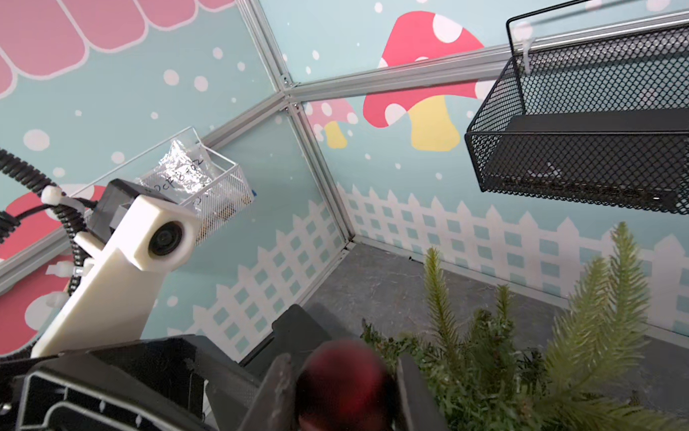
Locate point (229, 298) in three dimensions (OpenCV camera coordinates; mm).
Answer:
(-271, 179, 809)

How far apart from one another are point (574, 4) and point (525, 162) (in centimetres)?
18.5

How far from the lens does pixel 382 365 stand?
89 mm

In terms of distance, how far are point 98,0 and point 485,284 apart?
34.45 inches

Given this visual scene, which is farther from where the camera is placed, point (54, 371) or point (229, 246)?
point (229, 246)

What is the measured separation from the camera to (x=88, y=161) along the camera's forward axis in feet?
1.926

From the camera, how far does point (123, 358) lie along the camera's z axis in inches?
6.85

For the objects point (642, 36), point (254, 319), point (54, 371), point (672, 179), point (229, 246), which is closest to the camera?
point (54, 371)

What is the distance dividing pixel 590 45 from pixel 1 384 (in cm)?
52.3

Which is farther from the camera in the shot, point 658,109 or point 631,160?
point 658,109

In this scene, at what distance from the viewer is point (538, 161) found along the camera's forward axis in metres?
0.325

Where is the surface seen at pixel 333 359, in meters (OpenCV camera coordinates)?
(-0.003, 0.033, 0.087)

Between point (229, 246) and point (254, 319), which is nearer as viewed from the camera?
point (229, 246)

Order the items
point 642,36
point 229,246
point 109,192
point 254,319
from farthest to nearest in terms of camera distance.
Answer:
point 254,319, point 229,246, point 642,36, point 109,192

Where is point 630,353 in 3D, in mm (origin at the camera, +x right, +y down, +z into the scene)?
(164, 73, 196)

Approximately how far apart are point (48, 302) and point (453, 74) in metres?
0.737

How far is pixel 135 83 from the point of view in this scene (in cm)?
61.6

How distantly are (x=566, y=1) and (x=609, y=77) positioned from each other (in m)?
0.098

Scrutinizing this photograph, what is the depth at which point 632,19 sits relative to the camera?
1.130 feet

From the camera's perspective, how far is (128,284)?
184 mm

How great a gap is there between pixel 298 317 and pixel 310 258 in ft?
0.819

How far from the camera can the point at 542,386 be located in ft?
0.739

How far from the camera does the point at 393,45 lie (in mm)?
571
